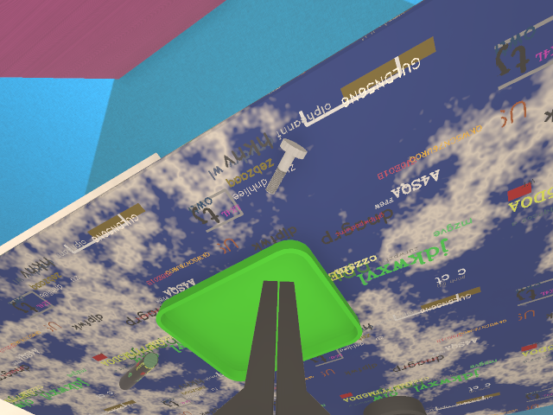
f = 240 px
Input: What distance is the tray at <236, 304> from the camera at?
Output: about 9.9 inches
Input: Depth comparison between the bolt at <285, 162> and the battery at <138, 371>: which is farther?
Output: the battery
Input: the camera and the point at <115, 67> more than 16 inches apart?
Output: yes
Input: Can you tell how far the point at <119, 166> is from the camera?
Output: about 45.3 inches
